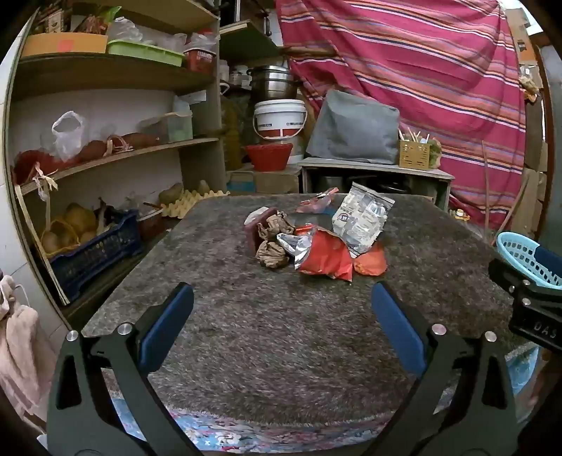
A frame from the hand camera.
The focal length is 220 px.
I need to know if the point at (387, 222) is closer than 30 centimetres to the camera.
No
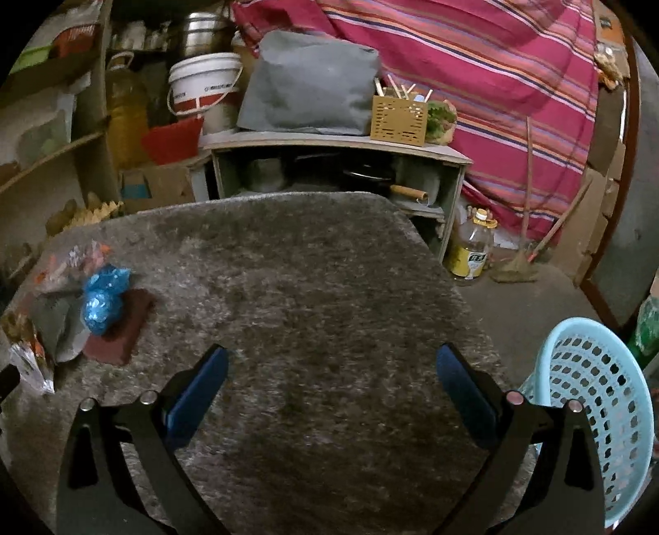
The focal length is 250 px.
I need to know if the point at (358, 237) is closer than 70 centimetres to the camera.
Yes
